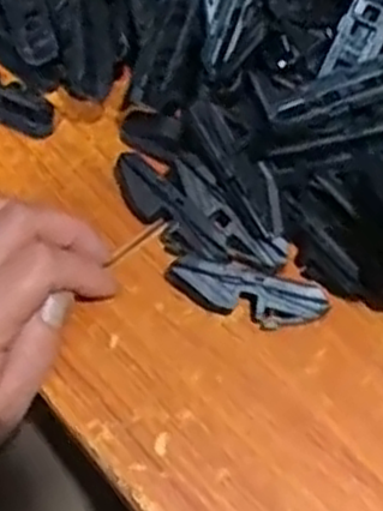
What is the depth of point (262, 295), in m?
0.397
